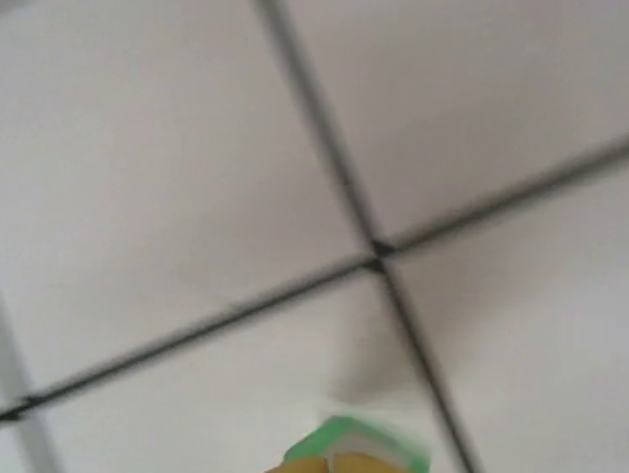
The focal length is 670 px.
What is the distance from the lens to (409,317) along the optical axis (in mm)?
154

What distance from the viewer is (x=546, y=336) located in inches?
5.85

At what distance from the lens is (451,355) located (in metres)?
0.152

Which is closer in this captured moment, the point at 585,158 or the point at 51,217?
the point at 585,158

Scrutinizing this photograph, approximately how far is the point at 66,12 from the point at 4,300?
0.075 m

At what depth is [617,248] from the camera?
0.479 feet

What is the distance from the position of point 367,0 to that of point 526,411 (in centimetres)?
10.1

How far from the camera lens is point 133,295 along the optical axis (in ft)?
0.545

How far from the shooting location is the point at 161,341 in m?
0.165

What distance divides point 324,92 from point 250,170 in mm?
25

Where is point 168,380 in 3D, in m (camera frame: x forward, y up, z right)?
(0.164, -0.035, -0.036)

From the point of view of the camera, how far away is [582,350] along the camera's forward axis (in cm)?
14.7

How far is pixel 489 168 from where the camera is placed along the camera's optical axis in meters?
0.151

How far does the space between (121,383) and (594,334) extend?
113mm

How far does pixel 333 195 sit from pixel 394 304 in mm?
29

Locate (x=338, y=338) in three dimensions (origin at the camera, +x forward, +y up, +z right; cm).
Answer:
(15.7, -2.4, 0.6)

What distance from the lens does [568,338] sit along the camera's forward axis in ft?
0.485

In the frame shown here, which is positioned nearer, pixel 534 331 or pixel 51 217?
pixel 534 331

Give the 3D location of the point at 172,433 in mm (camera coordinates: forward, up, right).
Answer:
(164, -48, -35)

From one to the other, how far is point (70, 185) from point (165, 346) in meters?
0.047
